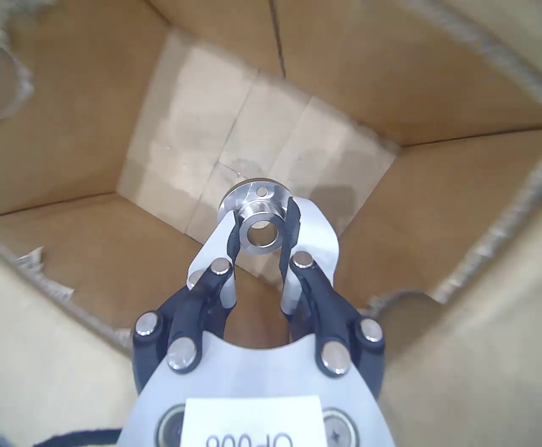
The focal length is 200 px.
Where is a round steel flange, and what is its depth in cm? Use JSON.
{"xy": [258, 202], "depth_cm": 12.5}
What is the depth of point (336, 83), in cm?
15.3
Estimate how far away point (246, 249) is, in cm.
13.1
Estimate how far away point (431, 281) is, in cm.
9.2
